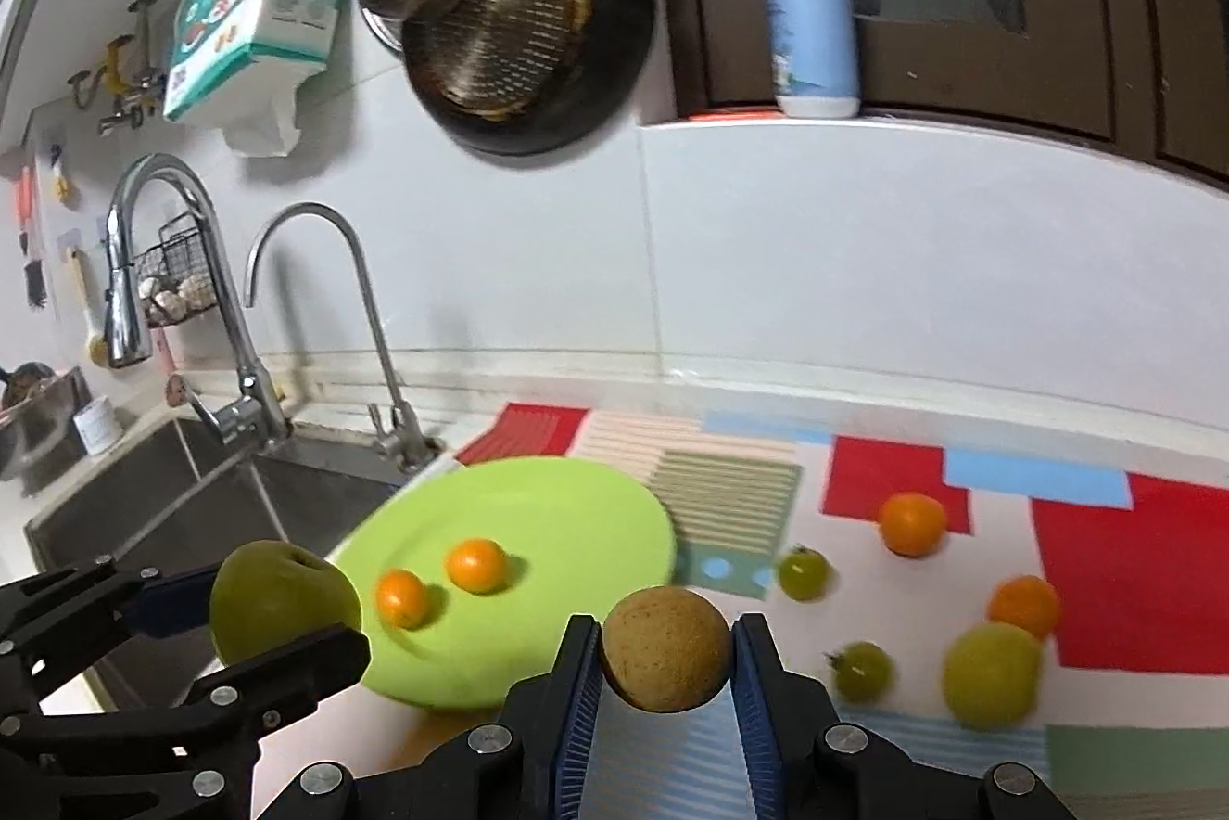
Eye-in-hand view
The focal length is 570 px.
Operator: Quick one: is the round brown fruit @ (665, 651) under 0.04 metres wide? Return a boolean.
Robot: true
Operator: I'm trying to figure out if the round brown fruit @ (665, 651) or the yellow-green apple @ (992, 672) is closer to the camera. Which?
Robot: the round brown fruit
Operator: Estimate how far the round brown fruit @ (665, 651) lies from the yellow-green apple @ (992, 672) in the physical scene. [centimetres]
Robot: about 17.6 centimetres
